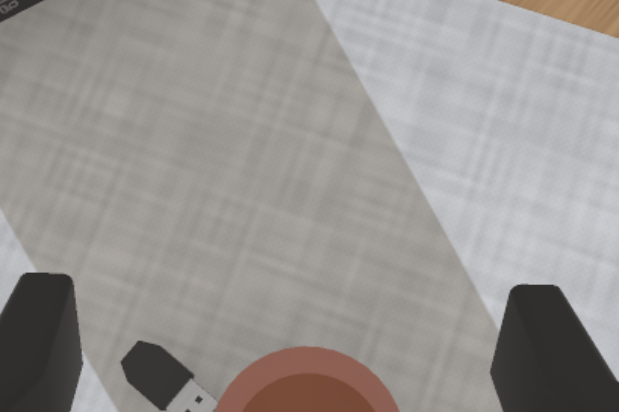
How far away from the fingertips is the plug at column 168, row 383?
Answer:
11.4 cm
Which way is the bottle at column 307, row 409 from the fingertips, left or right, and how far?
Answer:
right 0.3 cm
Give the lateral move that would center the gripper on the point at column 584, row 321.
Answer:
right 9.8 cm
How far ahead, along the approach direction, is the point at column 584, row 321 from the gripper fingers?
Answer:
8.8 cm
